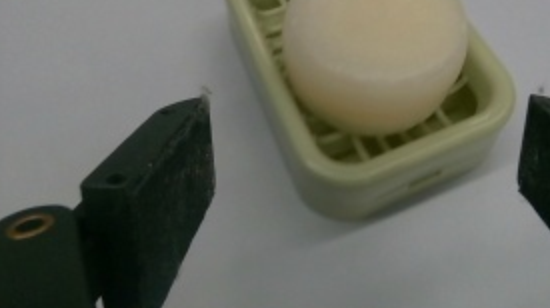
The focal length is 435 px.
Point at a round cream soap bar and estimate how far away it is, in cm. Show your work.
Position in the image: (375, 40)
Edges: (281, 45), (467, 45)
Apparent span = 467 - 281 = 186 px
Actual span: about 6.4 cm
Distance from the camera = focal length * actual span / apparent span = 435 * 6.4 / 186 = 15.0 cm
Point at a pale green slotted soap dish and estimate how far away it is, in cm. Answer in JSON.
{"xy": [379, 180], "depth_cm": 14.4}
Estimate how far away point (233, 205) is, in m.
0.168
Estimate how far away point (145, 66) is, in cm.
20.1
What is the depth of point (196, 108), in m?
0.089
